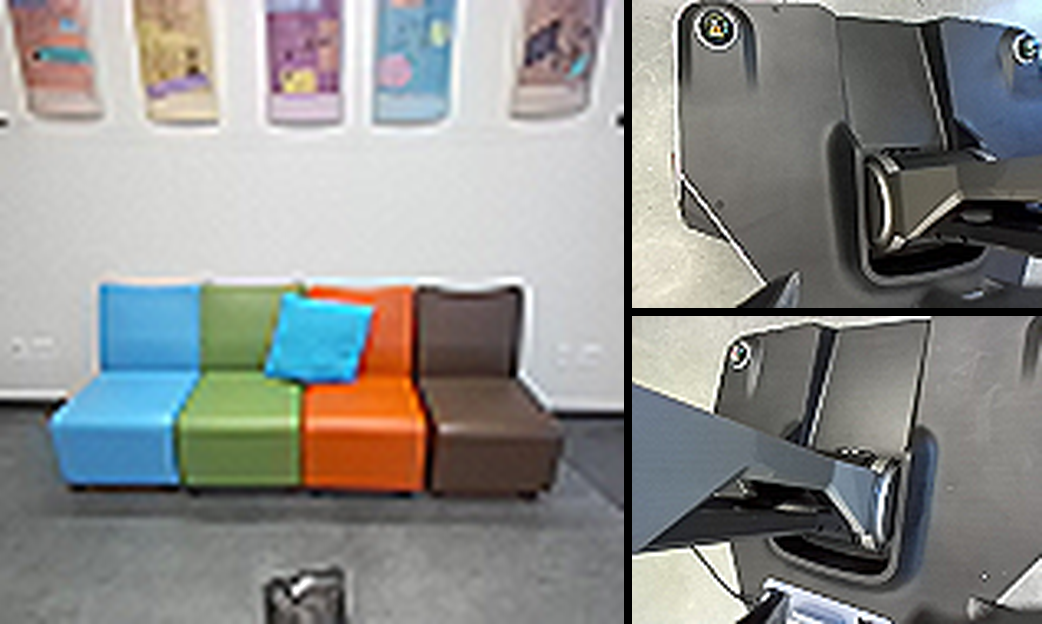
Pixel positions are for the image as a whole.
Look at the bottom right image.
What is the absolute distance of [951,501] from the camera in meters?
0.379

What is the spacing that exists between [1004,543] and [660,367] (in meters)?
1.256

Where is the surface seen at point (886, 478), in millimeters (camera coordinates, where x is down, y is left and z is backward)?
(10, -59, -352)

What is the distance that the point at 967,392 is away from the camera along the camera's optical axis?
39.4cm

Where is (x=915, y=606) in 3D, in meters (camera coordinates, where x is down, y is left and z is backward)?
(0.177, -0.102, -0.382)

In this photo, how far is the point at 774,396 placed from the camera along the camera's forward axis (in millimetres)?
547

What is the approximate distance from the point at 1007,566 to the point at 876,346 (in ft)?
1.308

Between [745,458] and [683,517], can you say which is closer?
[683,517]

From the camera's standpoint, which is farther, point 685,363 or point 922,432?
point 685,363

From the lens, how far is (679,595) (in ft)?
3.378

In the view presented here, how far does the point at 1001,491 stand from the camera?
1.182 feet

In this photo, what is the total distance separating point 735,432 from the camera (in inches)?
7.23

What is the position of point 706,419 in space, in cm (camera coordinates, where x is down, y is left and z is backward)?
(-2.8, 7.3, -16.6)

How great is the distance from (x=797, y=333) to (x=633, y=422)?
0.478 meters

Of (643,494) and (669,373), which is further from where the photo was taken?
(669,373)

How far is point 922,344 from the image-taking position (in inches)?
18.84

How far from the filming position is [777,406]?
54.1 cm

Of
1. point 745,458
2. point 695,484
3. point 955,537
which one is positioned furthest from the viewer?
point 955,537

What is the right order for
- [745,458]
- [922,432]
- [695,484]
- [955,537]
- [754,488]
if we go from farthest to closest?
1. [922,432]
2. [955,537]
3. [754,488]
4. [745,458]
5. [695,484]

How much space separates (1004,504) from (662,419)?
36.3 centimetres

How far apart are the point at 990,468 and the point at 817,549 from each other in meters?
0.284

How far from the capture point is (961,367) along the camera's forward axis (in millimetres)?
403

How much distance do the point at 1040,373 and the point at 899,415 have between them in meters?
0.188
